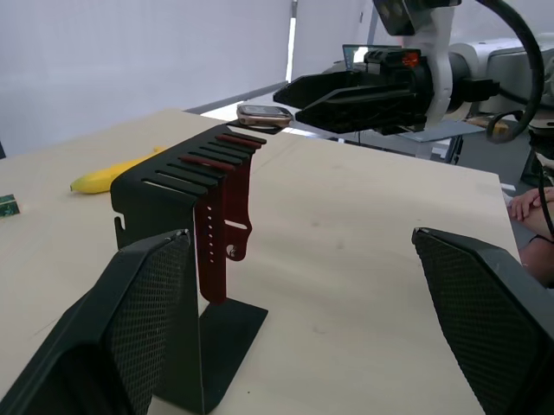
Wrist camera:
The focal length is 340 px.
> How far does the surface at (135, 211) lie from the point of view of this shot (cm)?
I'd estimate 16.3 cm.
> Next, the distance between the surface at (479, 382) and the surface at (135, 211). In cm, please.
approx 14.7 cm
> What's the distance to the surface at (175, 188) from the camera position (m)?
Maybe 0.160 m.
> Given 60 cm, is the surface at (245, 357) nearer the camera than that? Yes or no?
yes
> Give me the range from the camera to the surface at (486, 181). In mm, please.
636 mm or so.
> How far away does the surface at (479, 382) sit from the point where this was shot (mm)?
73 mm, roughly.
